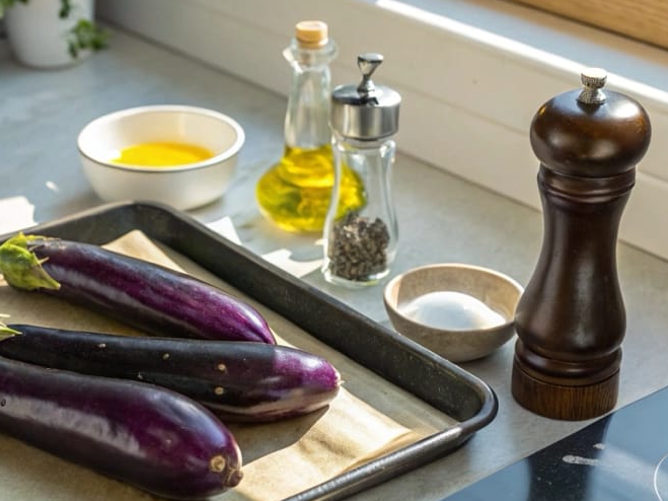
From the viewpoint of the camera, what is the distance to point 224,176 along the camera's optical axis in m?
1.26

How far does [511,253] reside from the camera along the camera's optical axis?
1203 millimetres

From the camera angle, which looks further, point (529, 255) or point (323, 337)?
point (529, 255)

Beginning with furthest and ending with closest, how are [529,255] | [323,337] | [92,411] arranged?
[529,255], [323,337], [92,411]

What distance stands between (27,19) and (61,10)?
0.06 metres

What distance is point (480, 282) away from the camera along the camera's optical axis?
3.51 ft

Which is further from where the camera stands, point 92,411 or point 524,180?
point 524,180

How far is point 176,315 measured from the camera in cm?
97

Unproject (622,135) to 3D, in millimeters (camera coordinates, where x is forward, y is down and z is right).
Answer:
(848, -78, 196)

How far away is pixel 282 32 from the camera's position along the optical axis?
1.54 metres

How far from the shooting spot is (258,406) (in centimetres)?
88

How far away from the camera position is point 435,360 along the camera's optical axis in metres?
0.93

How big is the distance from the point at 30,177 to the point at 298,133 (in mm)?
330

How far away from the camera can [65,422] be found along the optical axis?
826 millimetres

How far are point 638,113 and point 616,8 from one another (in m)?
0.50

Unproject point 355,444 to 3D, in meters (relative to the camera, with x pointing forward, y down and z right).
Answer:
(0.88, 0.14, 0.02)

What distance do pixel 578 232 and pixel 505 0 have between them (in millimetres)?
618

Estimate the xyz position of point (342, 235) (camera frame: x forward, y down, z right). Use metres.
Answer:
(1.12, -0.01, 0.01)

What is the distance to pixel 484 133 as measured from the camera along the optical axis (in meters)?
1.32

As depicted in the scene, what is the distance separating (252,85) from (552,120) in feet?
2.60

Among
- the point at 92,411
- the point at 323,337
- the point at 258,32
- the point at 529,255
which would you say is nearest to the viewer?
the point at 92,411

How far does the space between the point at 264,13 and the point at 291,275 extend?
1.96 ft
